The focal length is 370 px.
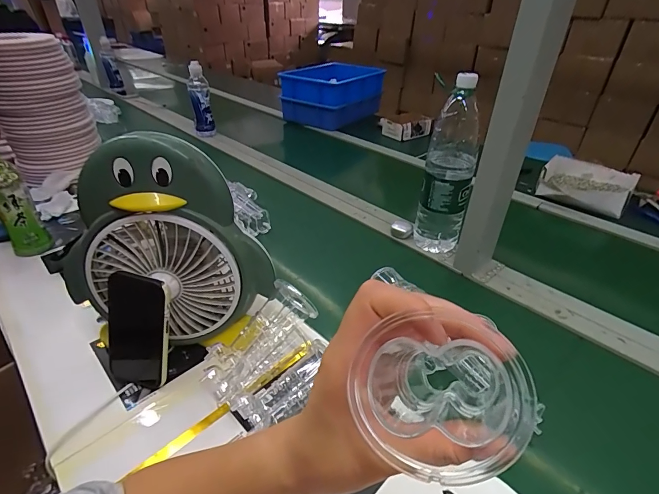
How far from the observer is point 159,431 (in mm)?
444

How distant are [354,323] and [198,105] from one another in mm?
1218

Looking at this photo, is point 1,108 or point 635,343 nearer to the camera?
point 635,343

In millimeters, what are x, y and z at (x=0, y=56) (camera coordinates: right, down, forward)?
(-756, -438, 851)

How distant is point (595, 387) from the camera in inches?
20.75

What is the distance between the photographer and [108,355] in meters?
0.525

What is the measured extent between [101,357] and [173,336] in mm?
114

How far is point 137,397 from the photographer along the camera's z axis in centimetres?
46.9

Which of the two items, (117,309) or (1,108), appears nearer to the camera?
(117,309)

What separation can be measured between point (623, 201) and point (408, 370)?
98.5cm

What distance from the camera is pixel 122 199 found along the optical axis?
1.341 ft

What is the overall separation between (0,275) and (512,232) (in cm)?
111.1

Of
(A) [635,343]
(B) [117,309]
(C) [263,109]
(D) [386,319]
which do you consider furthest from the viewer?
(C) [263,109]

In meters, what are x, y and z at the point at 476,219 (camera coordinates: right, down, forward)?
(0.251, -0.046, 0.633)

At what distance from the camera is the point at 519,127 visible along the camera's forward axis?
54.4cm

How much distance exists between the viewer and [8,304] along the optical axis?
618 millimetres

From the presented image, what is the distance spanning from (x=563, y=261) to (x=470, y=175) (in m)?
0.494

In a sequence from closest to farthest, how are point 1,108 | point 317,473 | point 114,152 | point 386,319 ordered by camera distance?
point 386,319 < point 317,473 < point 114,152 < point 1,108

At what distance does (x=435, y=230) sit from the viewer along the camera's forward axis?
75.0cm

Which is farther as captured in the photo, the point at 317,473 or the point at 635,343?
the point at 635,343

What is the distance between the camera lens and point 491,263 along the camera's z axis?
71.9 centimetres

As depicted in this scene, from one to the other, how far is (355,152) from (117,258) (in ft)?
3.638

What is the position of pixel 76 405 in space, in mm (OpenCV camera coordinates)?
(-314, 197, 460)
